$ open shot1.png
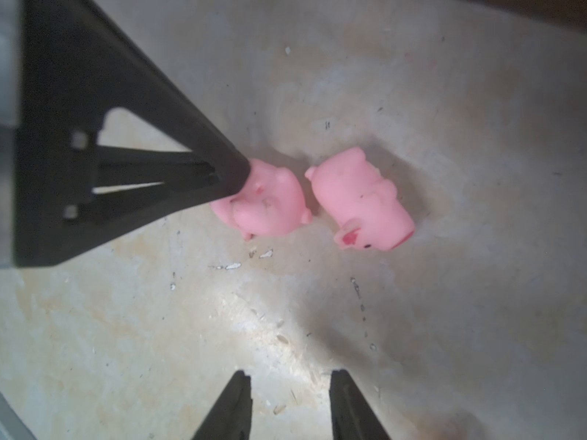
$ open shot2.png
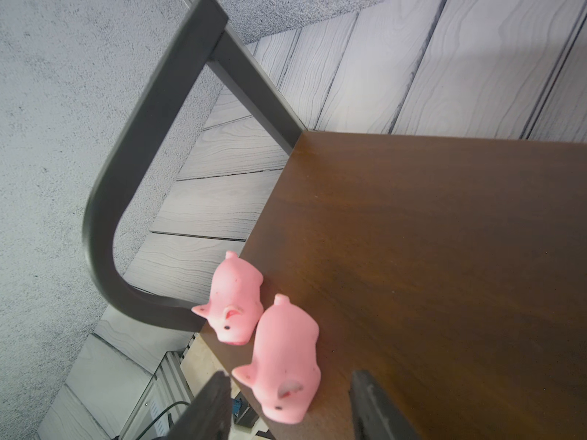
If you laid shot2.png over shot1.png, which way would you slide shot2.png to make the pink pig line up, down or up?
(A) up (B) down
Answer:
(A) up
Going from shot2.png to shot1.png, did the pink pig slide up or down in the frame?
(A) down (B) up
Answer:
(B) up
